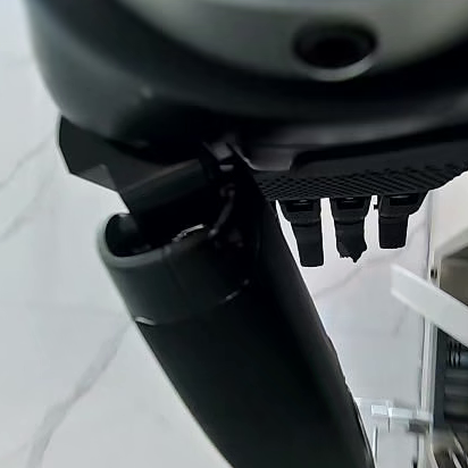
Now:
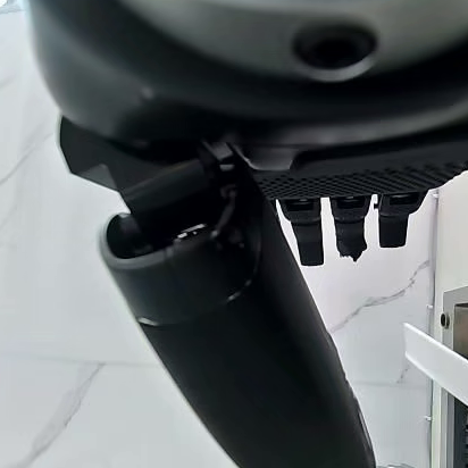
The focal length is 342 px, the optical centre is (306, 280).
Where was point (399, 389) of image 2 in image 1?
[394, 338]
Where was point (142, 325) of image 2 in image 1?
on the gripper
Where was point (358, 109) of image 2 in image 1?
on the gripper
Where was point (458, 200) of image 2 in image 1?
hidden
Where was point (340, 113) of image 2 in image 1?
on the gripper
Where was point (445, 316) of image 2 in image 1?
[434, 269]
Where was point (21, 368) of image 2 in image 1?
[61, 321]
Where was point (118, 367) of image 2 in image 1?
hidden
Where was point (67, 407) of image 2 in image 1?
[103, 354]
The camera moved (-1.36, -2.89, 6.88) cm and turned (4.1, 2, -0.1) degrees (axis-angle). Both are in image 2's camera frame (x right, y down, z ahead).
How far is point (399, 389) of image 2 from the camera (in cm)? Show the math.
Match in image 1: (394, 338)
Lens distortion: small
Without the rotation = (394, 338) rotated by (-4.1, -2, 0.1) degrees = (382, 363)
Parallax in y = 363 - 389 = -26 px
Pixels from centre = 363 - 280 = 83 px
Depth = (focal length * move down - pixels from centre * move ahead) / parallax = (342 * (-2.89) - 83 * 6.88) / (-26) = (-988.38 - 571.04) / (-26) = -1559.42 / (-26) = 60.0 cm
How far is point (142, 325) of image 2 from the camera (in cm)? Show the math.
Match in image 1: it moves with the camera, so can't triangulate
Depth by eye ~ 6.2 cm
